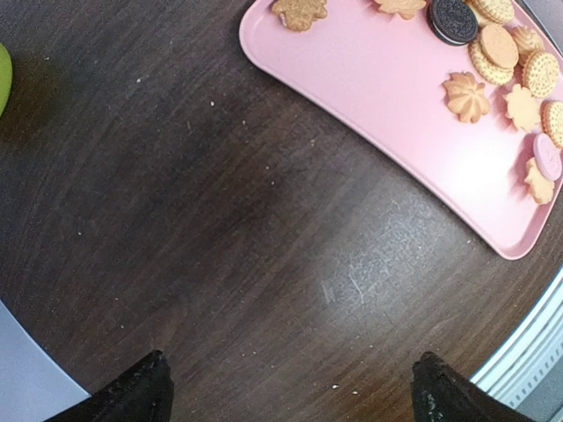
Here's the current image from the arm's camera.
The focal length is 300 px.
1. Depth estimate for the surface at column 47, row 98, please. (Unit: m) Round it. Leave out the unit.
0.18
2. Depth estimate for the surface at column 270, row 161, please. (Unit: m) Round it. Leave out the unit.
0.20
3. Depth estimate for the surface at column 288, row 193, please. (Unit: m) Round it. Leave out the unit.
0.20
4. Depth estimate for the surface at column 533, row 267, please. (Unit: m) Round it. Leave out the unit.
0.23
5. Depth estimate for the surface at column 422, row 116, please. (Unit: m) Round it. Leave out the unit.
0.20
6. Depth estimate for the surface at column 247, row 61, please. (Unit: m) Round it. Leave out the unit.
0.19
